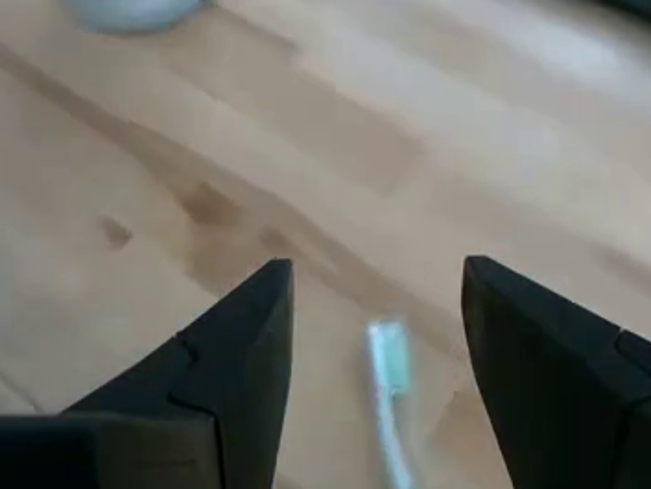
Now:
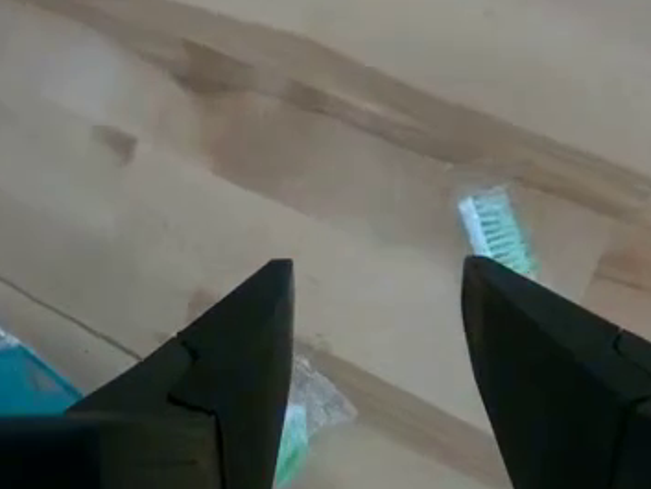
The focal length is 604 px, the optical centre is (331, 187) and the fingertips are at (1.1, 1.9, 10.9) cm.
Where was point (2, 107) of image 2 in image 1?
[28, 185]
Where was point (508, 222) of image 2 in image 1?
[400, 349]
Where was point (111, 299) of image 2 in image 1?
[43, 354]
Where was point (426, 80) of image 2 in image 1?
[360, 248]
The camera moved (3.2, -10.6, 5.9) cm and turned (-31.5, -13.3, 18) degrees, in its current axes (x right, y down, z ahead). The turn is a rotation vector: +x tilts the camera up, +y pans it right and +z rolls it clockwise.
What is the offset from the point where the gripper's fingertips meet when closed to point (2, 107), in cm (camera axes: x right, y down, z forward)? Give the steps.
Match in image 1: (28, 185)
Lens distortion: small
Without the rotation = (28, 185) rotated by (31.5, 13.3, -18) degrees = (124, -80)
Disparity in y = -80 - 107 = -187 px
Pixels from centre = -80 - 187 = -267 px
Depth = (focal length · move down - pixels from centre · move ahead) / disparity = (604 · (-10.6) - (-267) · 5.9) / (-187) = (-6402.4 - (-1575.3)) / (-187) = -4827.1 / (-187) = 25.8 cm
Right of the camera = (x - centre x) · depth / focal length = (2 - 331) · 25.8 / 604 = -14.1 cm
Down from the camera = (y - centre y) · depth / focal length = (107 - 187) · 25.8 / 604 = -3.4 cm
From the fingertips = (right, down, depth) - fingertips = (-14.1, -3.4, 25.8) - (1.1, 1.9, 10.9) = (-15.2, -5.3, 14.9) cm
Between the fingers? no
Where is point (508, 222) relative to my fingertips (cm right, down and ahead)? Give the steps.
Match in image 1: (400, 349)
Lens distortion: small
Without the rotation = (400, 349) rotated by (31.5, 13.3, -18) degrees = (549, -45)
Disparity in y = -45 - 222 = -267 px
Pixels from centre = -45 - 187 = -232 px
Depth = (focal length · move down - pixels from centre · move ahead) / disparity = (604 · (-10.6) - (-232) · 5.9) / (-267) = (-6402.4 - (-1368.8)) / (-267) = -5033.6 / (-267) = 18.9 cm
Right of the camera = (x - centre x) · depth / focal length = (508 - 331) · 18.9 / 604 = 5.5 cm
Down from the camera = (y - centre y) · depth / focal length = (222 - 187) · 18.9 / 604 = 1.1 cm
From the fingertips = (right, down, depth) - fingertips = (5.5, 1.1, 18.9) - (1.1, 1.9, 10.9) = (4.4, -0.8, 8.0) cm
Between the fingers? no
